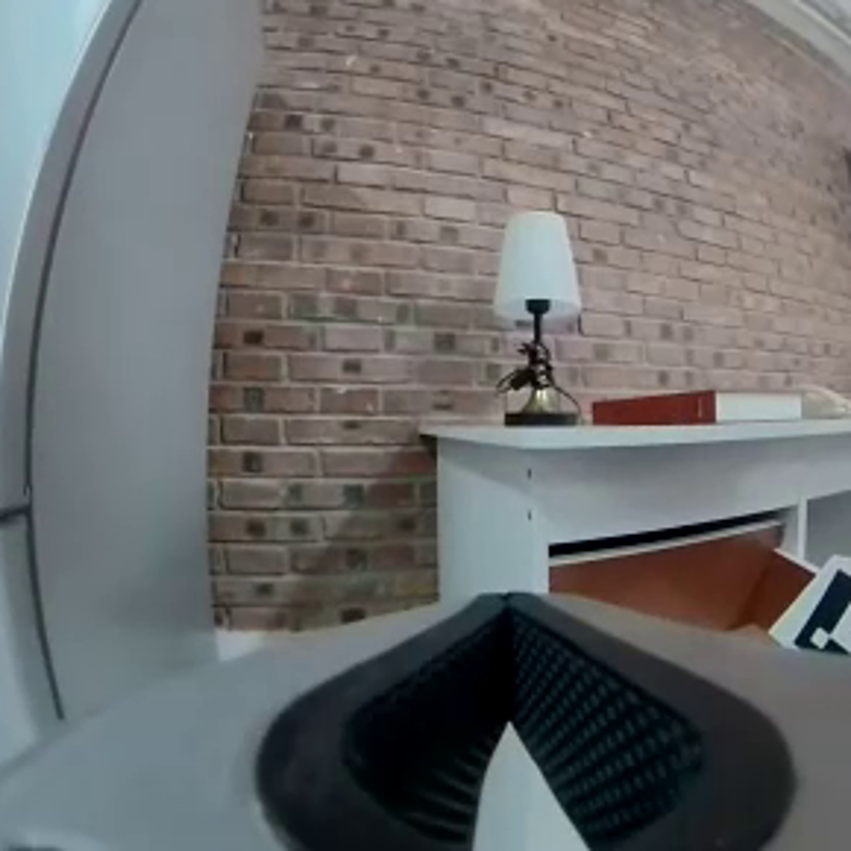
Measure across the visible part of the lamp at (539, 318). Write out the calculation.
Physical size ≈ 13.2 cm
Edges: (500, 318), (573, 318)
Apparent size = 573 − 500 = 73 px
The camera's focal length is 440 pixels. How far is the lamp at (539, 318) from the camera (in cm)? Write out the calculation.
Depth = focal length × physical size / apparent size = 440 × 13.2 / 73 = 79.6 cm
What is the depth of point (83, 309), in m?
0.282
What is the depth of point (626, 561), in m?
0.369
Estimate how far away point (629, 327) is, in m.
1.020
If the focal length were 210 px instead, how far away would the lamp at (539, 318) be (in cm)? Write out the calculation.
Depth = focal length × physical size / apparent size = 210 × 13.2 / 73 = 38.0 cm
